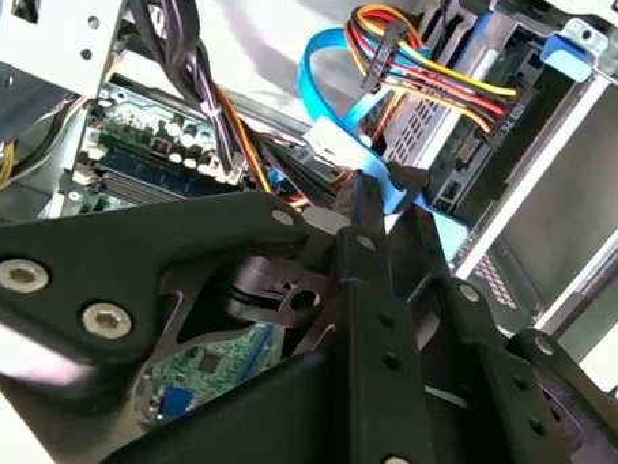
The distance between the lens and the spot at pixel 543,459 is 75 mm.
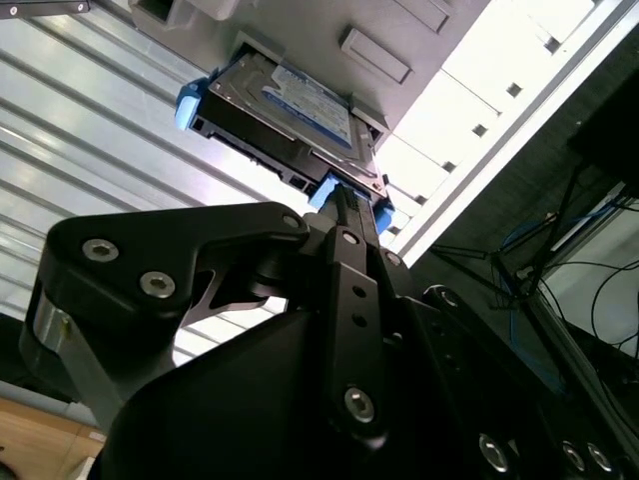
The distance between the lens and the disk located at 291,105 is 219 mm.
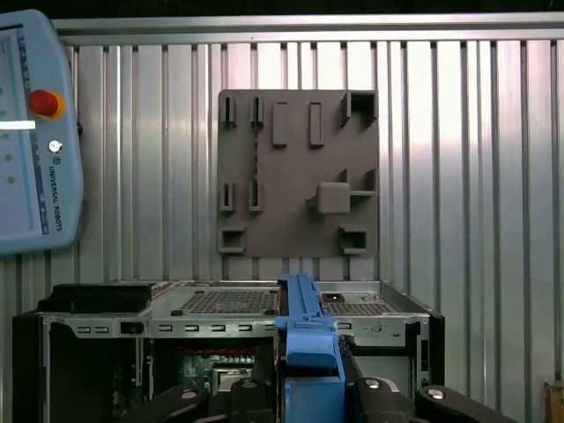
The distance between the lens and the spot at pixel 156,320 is 287 mm.
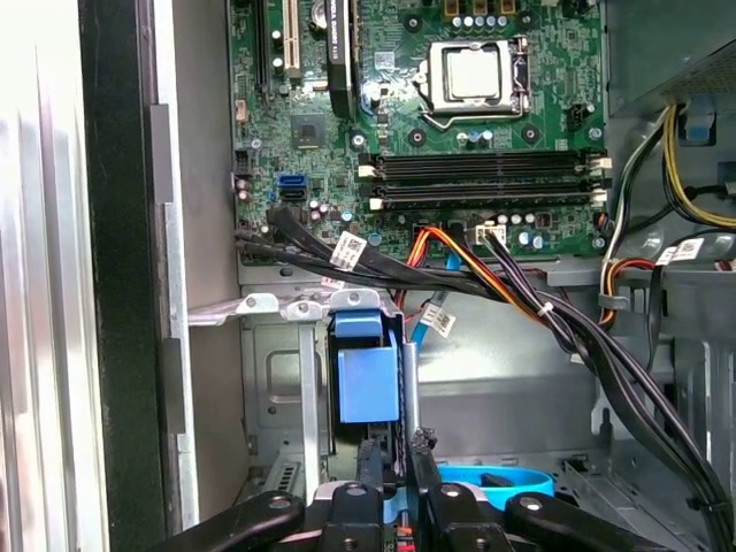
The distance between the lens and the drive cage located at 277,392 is 315 mm.
